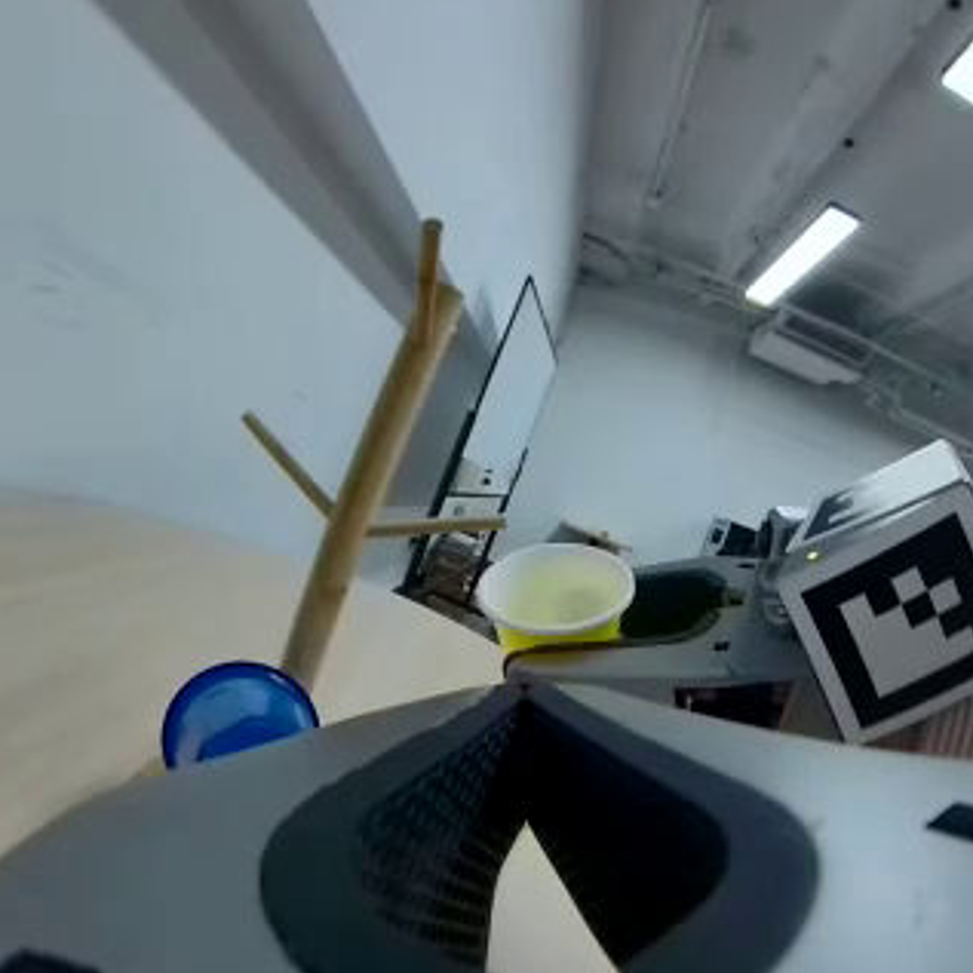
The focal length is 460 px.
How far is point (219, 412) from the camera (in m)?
0.841
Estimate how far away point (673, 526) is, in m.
4.053
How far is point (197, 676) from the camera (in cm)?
16.7
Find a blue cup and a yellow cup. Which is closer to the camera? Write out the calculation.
Blue cup: pixel (237, 704), depth ≈ 16.1 cm
Yellow cup: pixel (538, 596), depth ≈ 21.8 cm
Depths: 16.1 < 21.8
Closer: blue cup
